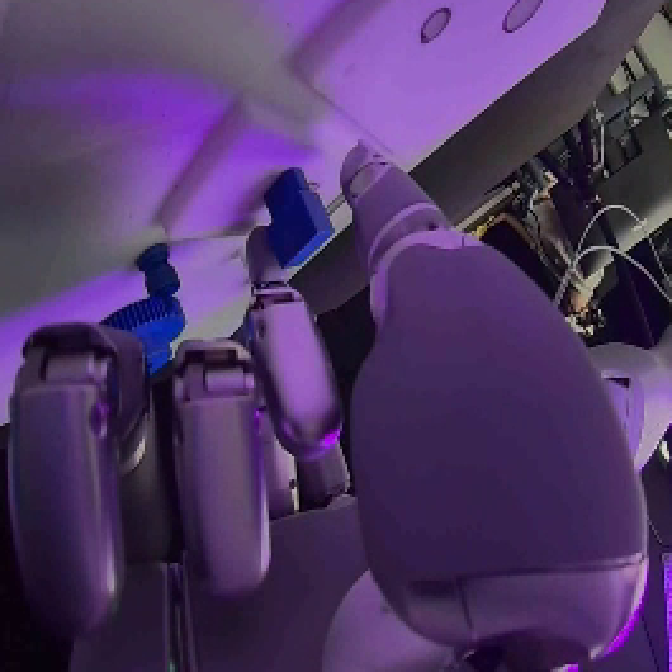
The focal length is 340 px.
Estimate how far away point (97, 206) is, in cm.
8.2
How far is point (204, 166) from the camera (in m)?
0.096
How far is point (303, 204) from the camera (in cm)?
11.9
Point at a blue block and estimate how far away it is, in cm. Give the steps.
Pixel: (300, 224)
Opposite edges: (272, 189), (313, 253)
Size in pixels = √((313 − 272)² + (253 − 189)²) = 76 px
Physical size ≈ 2.7 cm
Depth = focal length × physical size / size in pixels = 340 × 2.7 / 76 = 12.1 cm
